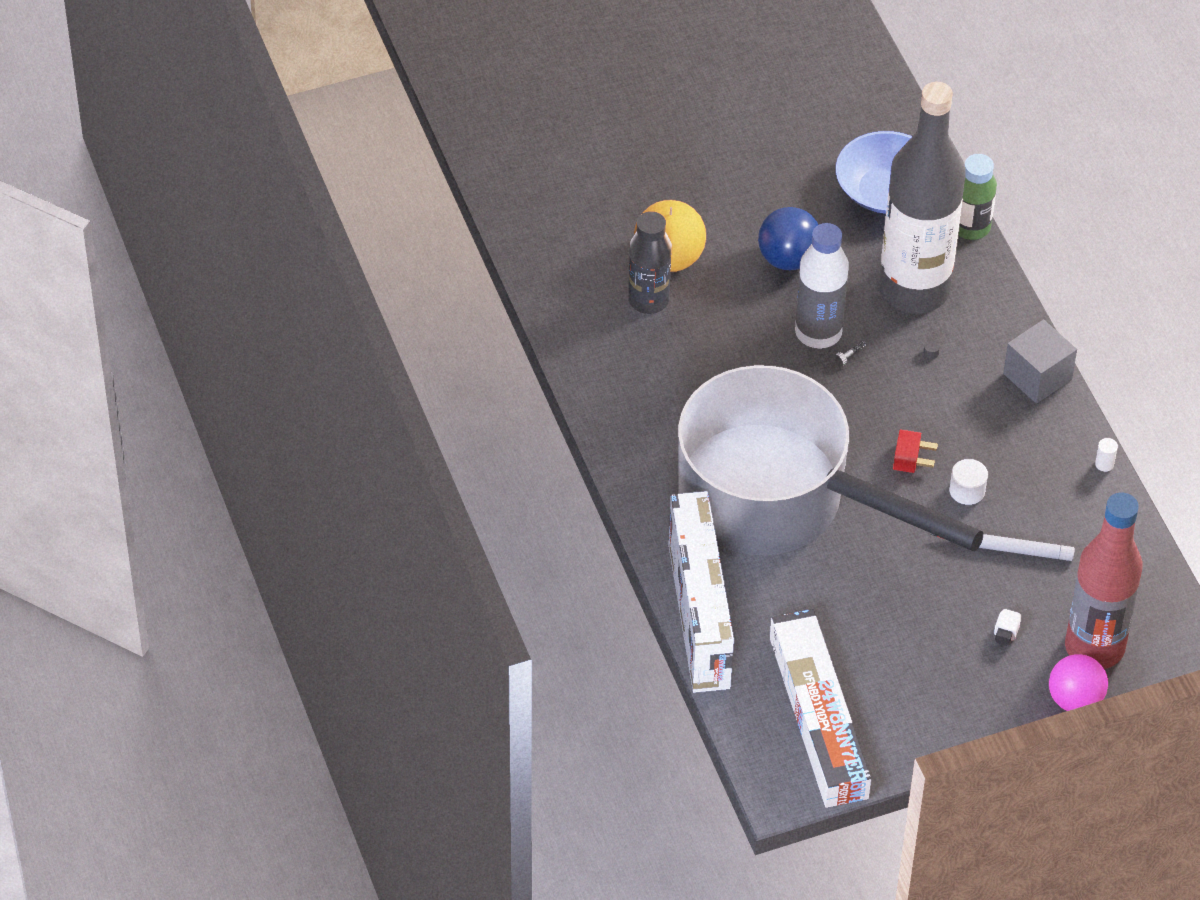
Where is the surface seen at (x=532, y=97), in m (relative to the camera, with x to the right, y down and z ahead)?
(-0.074, -0.386, 4.362)

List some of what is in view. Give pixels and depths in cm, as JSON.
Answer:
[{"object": "bolt", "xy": [843, 357], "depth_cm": 413.0}]

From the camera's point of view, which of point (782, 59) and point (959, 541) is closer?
point (959, 541)

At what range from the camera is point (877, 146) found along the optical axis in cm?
429.9

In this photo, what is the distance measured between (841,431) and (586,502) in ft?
3.026

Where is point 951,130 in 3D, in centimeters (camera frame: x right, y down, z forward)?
(46.3, -42.1, 525.3)

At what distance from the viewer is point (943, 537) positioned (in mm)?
3877

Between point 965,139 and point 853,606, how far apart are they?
1424mm

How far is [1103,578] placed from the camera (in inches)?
149.63

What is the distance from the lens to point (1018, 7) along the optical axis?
538.9 cm

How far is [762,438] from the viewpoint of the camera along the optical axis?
13.376ft

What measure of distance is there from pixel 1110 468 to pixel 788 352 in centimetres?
35.7

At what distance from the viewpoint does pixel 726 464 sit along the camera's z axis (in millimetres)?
4056

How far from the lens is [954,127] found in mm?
5256

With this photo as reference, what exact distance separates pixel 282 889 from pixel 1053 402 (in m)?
1.082

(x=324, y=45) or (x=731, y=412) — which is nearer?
(x=731, y=412)

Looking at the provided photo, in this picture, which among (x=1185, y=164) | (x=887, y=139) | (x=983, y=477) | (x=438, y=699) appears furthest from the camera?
(x=1185, y=164)

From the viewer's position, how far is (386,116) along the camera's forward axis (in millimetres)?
5255
